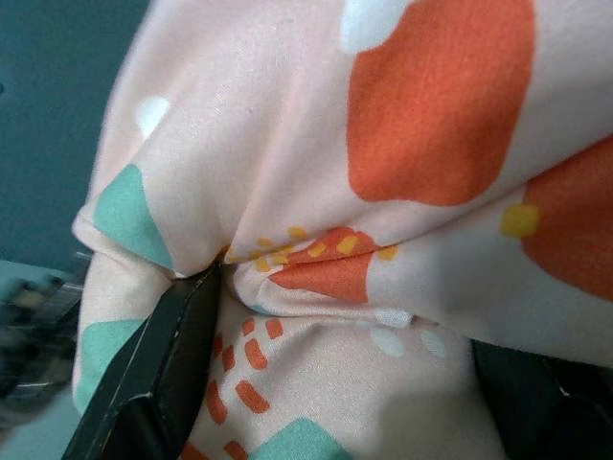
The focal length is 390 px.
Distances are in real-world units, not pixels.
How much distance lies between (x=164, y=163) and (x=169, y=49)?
0.030 metres

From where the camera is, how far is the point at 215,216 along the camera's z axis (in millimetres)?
85

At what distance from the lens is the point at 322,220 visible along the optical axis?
72 mm

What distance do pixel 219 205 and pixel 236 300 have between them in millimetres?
30

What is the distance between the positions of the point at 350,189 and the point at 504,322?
3.5 centimetres

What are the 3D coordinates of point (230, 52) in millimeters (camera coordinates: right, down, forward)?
(-14, -32, 71)

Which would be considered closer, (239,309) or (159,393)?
(159,393)

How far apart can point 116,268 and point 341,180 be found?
61mm

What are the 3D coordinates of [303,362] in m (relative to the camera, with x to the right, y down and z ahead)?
(-0.001, 0.031, 0.088)

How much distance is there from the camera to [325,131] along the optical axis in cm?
6.2

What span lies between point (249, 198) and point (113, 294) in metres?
0.045

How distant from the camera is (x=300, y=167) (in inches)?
2.64

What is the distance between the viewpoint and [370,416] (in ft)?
0.265

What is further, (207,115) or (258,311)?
(258,311)

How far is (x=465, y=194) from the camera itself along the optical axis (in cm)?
6.2

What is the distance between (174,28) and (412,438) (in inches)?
4.05

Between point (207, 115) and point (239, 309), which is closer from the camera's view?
point (207, 115)

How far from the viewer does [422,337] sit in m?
0.085

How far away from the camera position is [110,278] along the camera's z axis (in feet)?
0.306

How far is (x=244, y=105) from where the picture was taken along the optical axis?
6.9cm

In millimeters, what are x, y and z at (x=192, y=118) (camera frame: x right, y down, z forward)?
(-22, -20, 75)
